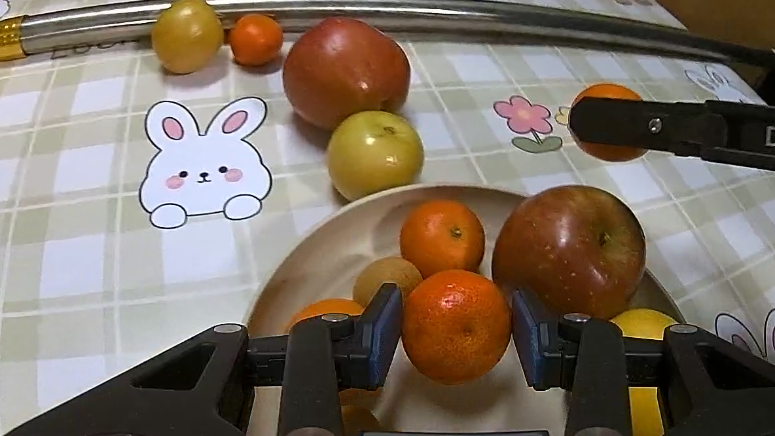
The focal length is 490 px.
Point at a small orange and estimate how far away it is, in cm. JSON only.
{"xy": [443, 234], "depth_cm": 20.4}
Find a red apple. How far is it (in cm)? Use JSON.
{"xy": [570, 243], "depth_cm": 18.1}
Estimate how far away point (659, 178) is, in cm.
32.3
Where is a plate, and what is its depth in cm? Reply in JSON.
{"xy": [323, 267], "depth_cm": 19.5}
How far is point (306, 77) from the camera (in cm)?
23.7
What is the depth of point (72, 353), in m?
0.149
